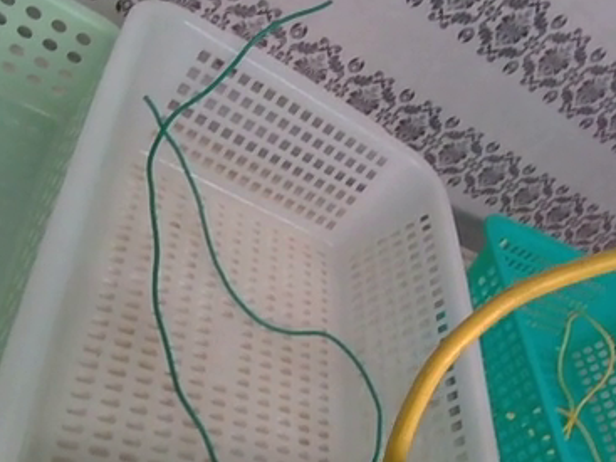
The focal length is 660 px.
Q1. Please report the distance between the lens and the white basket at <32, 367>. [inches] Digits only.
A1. 9.8

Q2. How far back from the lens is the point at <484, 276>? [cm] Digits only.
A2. 53.1

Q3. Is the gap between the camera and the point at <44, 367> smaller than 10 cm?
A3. no

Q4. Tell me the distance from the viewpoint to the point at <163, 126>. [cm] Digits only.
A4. 41.5

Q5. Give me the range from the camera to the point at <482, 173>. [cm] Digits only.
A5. 68.8

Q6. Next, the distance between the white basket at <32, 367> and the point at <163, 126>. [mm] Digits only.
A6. 201

